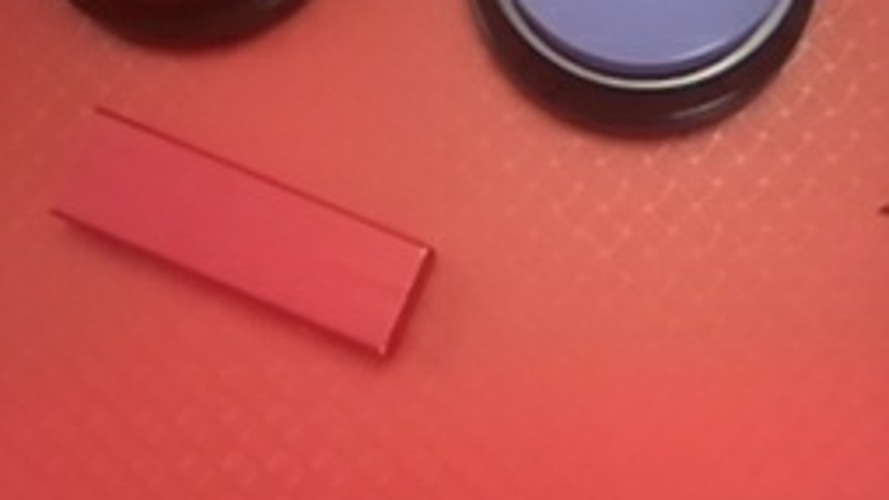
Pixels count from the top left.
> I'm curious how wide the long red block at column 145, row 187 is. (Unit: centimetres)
2.7 cm
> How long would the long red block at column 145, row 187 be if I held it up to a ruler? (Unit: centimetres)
9.0 cm
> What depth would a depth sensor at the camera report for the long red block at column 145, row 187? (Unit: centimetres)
28.2 cm
